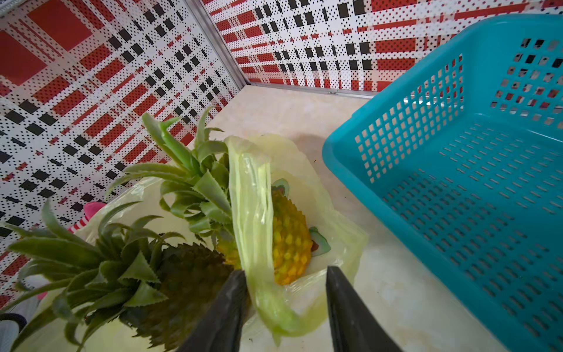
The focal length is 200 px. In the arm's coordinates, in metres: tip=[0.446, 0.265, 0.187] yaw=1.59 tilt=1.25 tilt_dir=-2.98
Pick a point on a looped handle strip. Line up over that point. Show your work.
Looped handle strip: at (252, 219)
Spot straight below the gripper: (345, 335)
Error right in the image ~ -0.014 m
Error up in the image ~ 0.030 m
Image right, in the arm's axes = (cos(yaw), sin(yaw)) = (cos(1.59), sin(1.59)) = (-0.019, 1.000)
Image up, in the arm's axes = (-sin(yaw), cos(yaw)) = (-1.000, -0.019)
Move = error right * image right + error up * image up = -0.014 * (-0.019, 1.000) + 0.030 * (-1.000, -0.019) = (-0.030, -0.015) m
Goal = tip + move = (0.446, 0.265) + (-0.030, -0.015) = (0.416, 0.250) m
Length of the move = sqrt((-0.030)**2 + (-0.015)**2) = 0.034 m
Lined up to begin with (within 0.02 m)? 0.034 >= 0.02, so no
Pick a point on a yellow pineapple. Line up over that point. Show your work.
Yellow pineapple: at (289, 240)
Spot straight below the gripper: (345, 335)
Error right in the image ~ -0.031 m
Error up in the image ~ 0.066 m
Image right, in the arm's axes = (cos(yaw), sin(yaw)) = (cos(1.59), sin(1.59)) = (-0.019, 1.000)
Image up, in the arm's axes = (-sin(yaw), cos(yaw)) = (-1.000, -0.019)
Move = error right * image right + error up * image up = -0.031 * (-0.019, 1.000) + 0.066 * (-1.000, -0.019) = (-0.065, -0.032) m
Goal = tip + move = (0.446, 0.265) + (-0.065, -0.032) = (0.381, 0.233) m
Length of the move = sqrt((-0.065)**2 + (-0.032)**2) = 0.072 m
Lined up to begin with (within 0.02 m)? 0.072 >= 0.02, so no
